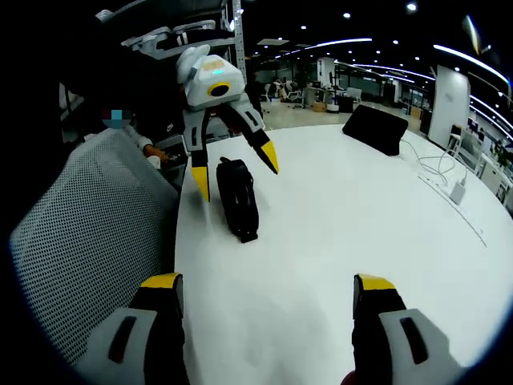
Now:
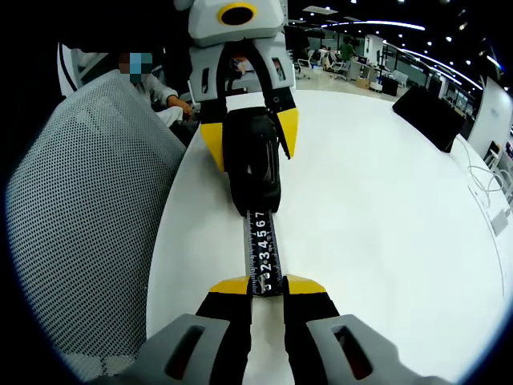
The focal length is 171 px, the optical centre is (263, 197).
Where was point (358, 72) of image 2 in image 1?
[314, 97]
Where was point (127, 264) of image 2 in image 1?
hidden
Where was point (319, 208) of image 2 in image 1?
[291, 219]
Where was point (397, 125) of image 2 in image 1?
[347, 144]
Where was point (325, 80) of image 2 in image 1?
[284, 111]
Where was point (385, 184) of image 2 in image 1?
[337, 194]
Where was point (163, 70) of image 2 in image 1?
[136, 119]
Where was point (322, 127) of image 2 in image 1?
[284, 162]
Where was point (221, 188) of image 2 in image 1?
[219, 218]
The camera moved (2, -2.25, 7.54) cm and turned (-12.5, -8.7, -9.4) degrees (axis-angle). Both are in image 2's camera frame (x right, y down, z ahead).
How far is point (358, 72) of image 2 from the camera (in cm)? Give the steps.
Same point in image 1: (314, 97)
Lens distortion: too large to triangulate
Estimated depth: about 312.1 cm
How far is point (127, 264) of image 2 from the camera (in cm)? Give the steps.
Same point in image 1: hidden, so can't triangulate
Estimated depth: about 13.0 cm
